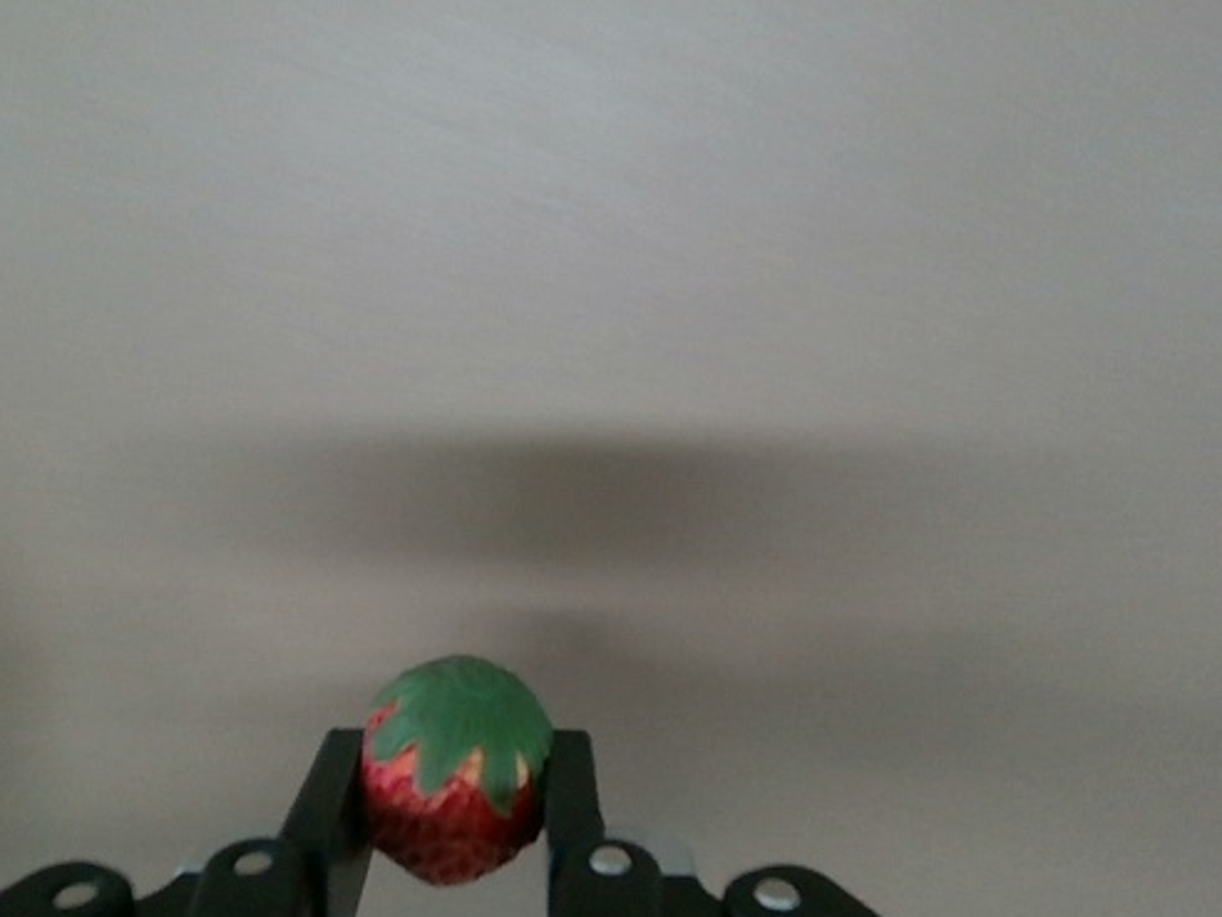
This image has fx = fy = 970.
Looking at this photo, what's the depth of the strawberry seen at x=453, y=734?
13.8 cm

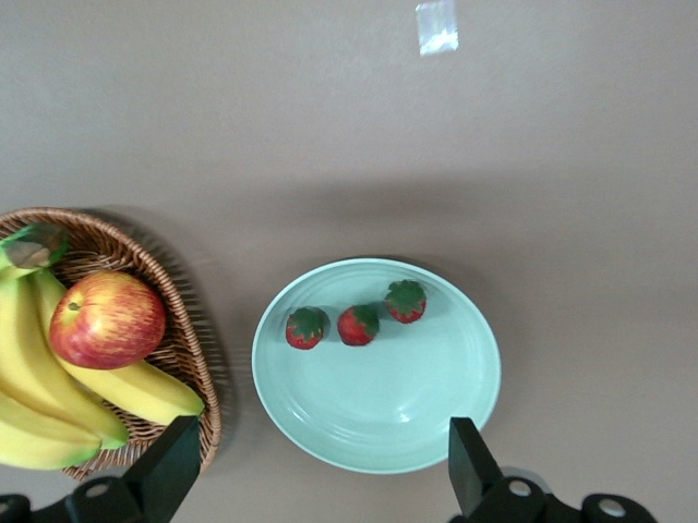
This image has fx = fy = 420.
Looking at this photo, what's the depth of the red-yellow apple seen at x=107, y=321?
29.5 cm

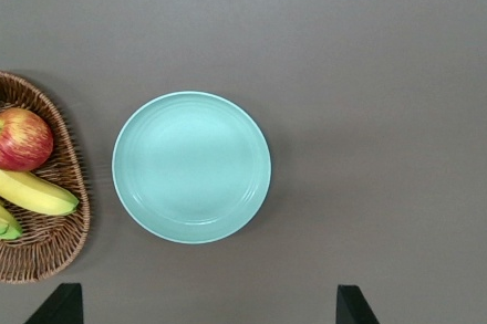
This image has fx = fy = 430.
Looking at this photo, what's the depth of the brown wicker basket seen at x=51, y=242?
56.9 cm

